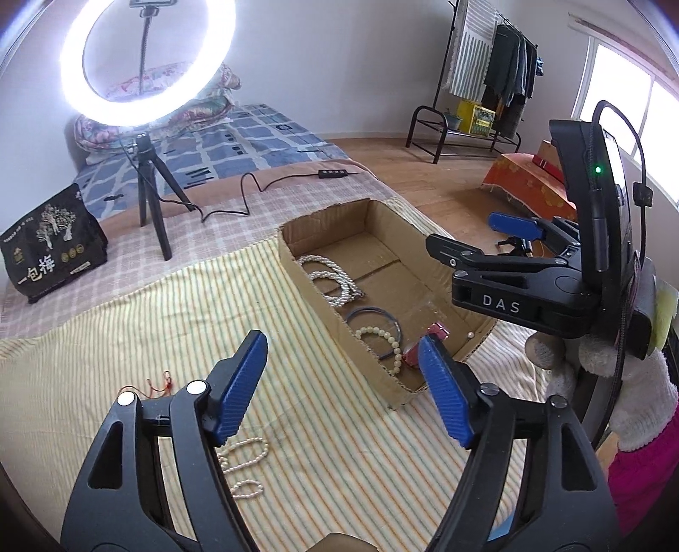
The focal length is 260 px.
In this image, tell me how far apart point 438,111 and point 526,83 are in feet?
3.334

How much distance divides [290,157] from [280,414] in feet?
2.115

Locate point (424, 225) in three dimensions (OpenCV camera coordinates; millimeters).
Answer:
(159, -81, 472)

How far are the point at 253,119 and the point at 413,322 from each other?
1.127m

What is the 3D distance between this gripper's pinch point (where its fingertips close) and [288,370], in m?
0.156

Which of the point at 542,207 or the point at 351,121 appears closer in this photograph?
the point at 542,207

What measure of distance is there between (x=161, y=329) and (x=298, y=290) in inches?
7.36

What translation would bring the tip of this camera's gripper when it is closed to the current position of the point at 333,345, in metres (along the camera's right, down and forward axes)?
(-0.008, 0.052, 0.157)

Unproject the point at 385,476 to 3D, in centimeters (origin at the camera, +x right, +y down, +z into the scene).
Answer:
(4.3, 19.8, 18.7)

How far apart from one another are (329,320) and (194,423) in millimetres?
224

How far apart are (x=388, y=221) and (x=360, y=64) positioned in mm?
1673

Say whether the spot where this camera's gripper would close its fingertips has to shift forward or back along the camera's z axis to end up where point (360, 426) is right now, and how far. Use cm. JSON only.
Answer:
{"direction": "forward", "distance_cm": 9.4}

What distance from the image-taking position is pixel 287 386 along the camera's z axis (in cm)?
24.5

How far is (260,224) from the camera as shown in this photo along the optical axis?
1.406 feet

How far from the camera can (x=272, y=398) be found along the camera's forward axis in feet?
0.764

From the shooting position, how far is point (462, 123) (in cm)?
172.6

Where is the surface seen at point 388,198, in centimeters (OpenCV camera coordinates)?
(10.1, -14.8, 53.5)

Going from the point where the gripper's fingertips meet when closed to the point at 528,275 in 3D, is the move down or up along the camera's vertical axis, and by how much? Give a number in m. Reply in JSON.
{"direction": "up", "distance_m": 0.031}

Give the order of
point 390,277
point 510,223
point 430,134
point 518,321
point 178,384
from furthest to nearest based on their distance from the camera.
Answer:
point 430,134
point 390,277
point 178,384
point 510,223
point 518,321

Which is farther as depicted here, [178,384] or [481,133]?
[481,133]

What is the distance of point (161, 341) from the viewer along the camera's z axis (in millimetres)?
251

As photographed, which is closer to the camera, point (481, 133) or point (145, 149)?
point (145, 149)

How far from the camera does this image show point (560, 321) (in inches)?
3.44

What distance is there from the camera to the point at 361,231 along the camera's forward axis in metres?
0.424

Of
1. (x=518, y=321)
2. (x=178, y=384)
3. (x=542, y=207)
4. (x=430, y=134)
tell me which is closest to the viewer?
(x=518, y=321)

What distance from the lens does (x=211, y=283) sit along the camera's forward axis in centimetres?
32.3

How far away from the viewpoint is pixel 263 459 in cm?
18.8
